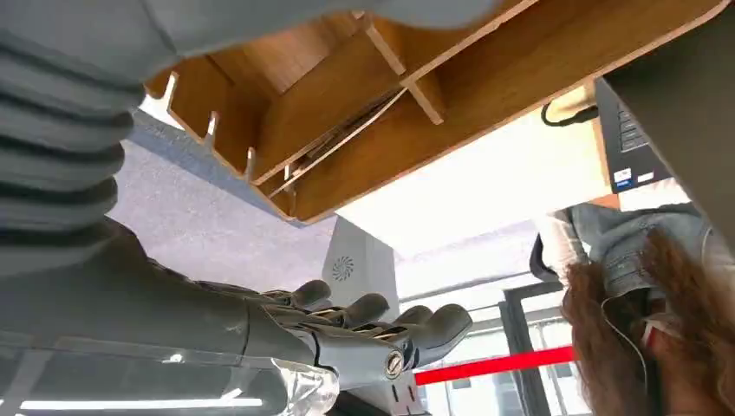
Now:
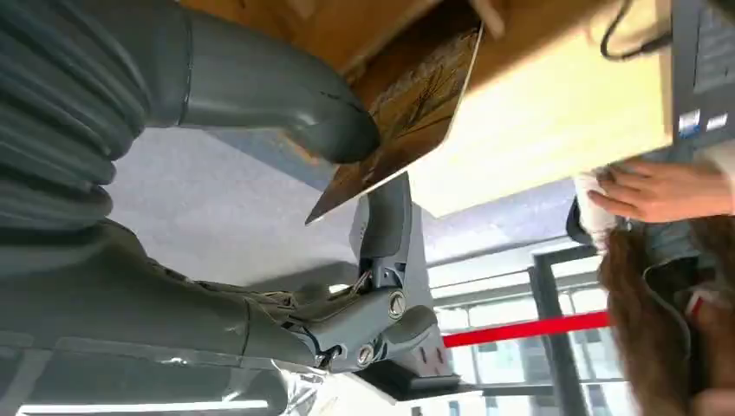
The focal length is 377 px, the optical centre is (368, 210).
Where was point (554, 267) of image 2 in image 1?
[523, 302]
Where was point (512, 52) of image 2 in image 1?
[454, 143]
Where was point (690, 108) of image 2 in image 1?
[622, 168]
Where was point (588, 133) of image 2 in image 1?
[539, 184]
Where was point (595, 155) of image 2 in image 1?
[547, 202]
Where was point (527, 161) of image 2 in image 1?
[487, 207]
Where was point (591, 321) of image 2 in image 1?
[558, 356]
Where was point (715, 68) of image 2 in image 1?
[636, 135]
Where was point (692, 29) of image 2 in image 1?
[613, 105]
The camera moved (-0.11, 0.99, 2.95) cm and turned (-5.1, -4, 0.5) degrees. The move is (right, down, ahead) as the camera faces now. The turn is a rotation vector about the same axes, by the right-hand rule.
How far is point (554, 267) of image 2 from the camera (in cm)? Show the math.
In image 1: (523, 302)
Lens distortion: small
With the camera's turn undone = (523, 302) rotated by (5.1, 4, -0.5) degrees = (552, 268)
Parallax in x = 552 − 554 = -2 px, too small to triangulate
Estimated depth ≈ 339.4 cm
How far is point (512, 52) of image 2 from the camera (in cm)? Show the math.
In image 1: (454, 143)
Lens distortion: small
With the camera's turn undone = (454, 143) rotated by (5.1, 4, -0.5) degrees = (484, 105)
Parallax in y = 105 − 52 = 53 px
Pixels from centre = 105 − 210 = -105 px
Depth = (focal length × move down − pixels from centre × move ahead) ÷ parallax = (377 × 0.99 − (-105) × 2.95) ÷ 53 = (373.23 − (-309.75)) ÷ 53 = 682.98 ÷ 53 = 12.9 cm
